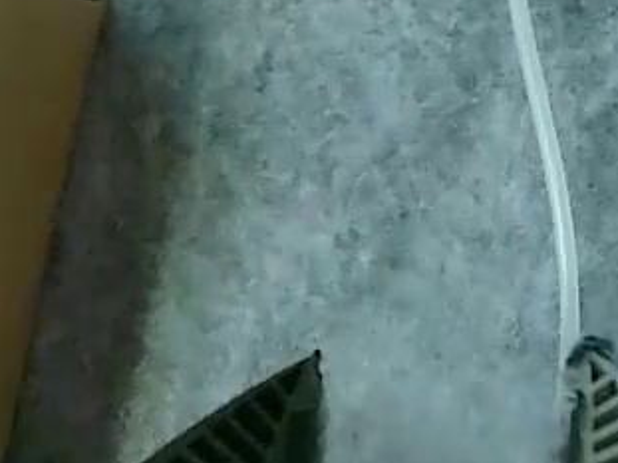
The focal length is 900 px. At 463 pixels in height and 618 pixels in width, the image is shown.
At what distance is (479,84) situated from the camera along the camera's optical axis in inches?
6.27

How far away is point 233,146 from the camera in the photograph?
17.3 centimetres

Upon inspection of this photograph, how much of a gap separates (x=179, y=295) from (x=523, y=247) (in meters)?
0.07

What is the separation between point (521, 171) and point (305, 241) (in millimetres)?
42

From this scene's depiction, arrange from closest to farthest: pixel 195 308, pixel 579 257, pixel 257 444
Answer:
pixel 257 444 → pixel 579 257 → pixel 195 308

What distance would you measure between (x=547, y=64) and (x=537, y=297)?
0.134 ft

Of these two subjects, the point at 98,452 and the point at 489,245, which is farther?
the point at 98,452

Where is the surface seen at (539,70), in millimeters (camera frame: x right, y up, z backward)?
(40, 28, -156)

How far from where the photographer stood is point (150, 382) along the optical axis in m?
0.18

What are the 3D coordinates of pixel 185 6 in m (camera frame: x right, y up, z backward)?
(-0.024, 0.043, -0.176)

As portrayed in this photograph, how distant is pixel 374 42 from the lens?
16.5cm

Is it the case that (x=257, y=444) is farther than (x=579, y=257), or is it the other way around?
(x=579, y=257)

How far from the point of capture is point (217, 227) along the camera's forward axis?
17.4 centimetres

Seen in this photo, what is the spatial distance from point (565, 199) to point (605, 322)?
0.074ft

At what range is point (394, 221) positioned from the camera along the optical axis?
16.4cm

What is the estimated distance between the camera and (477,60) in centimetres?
15.9

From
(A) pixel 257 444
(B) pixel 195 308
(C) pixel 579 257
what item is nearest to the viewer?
(A) pixel 257 444

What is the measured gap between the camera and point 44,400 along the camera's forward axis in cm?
18.7

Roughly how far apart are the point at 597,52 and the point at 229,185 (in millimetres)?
71

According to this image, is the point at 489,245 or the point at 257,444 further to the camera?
the point at 489,245

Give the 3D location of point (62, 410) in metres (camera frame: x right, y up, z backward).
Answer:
(-0.050, -0.037, -0.185)

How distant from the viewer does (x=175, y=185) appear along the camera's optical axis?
17.7cm

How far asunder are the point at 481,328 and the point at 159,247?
6.5cm
